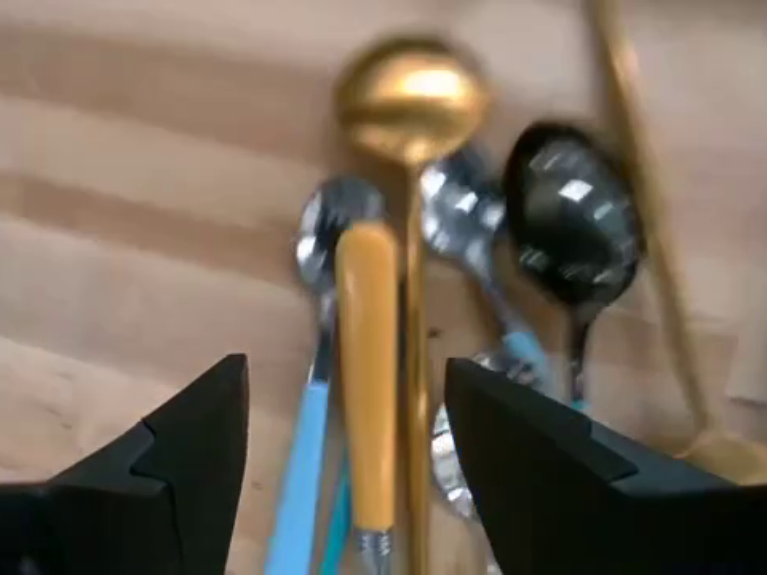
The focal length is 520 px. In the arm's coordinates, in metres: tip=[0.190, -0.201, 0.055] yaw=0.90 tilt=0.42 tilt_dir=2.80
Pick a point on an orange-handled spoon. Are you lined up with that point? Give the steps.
Orange-handled spoon: pixel (361, 320)
Where the gripper would land: (370, 349)
Gap right in the image ≈ -0.003 m
Gap up in the image ≈ 0.010 m
Image right, in the arm's axes = (cos(yaw), sin(yaw)) = (cos(0.90), sin(0.90)) = (0.622, 0.783)
Image up, in the arm's axes = (-sin(yaw), cos(yaw)) = (-0.783, 0.622)
Move = gap right × image right + gap up × image up = -0.003 × (0.622, 0.783) + 0.010 × (-0.783, 0.622) = (-0.010, 0.004) m
Goal = tip + move = (0.190, -0.201) + (-0.010, 0.004) = (0.180, -0.197) m
Distance to move = √((-0.010)² + 0.004²) = 0.011 m
Lined up (within 0.02 m)? 0.011 < 0.02, so yes
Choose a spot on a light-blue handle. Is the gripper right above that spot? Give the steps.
Light-blue handle: pixel (306, 463)
Where the gripper would land: (370, 349)
Gap right in the image ≈ -0.022 m
Gap up in the image ≈ -0.039 m
Image right, in the arm's axes = (cos(yaw), sin(yaw)) = (cos(0.90), sin(0.90)) = (0.622, 0.783)
Image up, in the arm's axes = (-sin(yaw), cos(yaw)) = (-0.783, 0.622)
Move = gap right × image right + gap up × image up = -0.022 × (0.622, 0.783) + (-0.039) × (-0.783, 0.622) = (0.017, -0.041) m
Goal = tip + move = (0.190, -0.201) + (0.017, -0.041) = (0.207, -0.242) m
Distance to move = √(0.017² + (-0.041)²) = 0.044 m
Lined up (within 0.02 m)? 0.044 ≥ 0.02, so no
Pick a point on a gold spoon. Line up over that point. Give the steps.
Gold spoon: pixel (411, 96)
Where the gripper would land: (370, 349)
Gap right in the image ≈ 0.013 m
Gap up in the image ≈ 0.083 m
Image right, in the arm's axes = (cos(yaw), sin(yaw)) = (cos(0.90), sin(0.90)) = (0.622, 0.783)
Image up, in the arm's axes = (-sin(yaw), cos(yaw)) = (-0.783, 0.622)
Move = gap right × image right + gap up × image up = 0.013 × (0.622, 0.783) + 0.083 × (-0.783, 0.622) = (-0.057, 0.062) m
Goal = tip + move = (0.190, -0.201) + (-0.057, 0.062) = (0.133, -0.139) m
Distance to move = √((-0.057)² + 0.062²) = 0.084 m
Lined up before the move (within 0.02 m)? 0.084 ≥ 0.02, so no
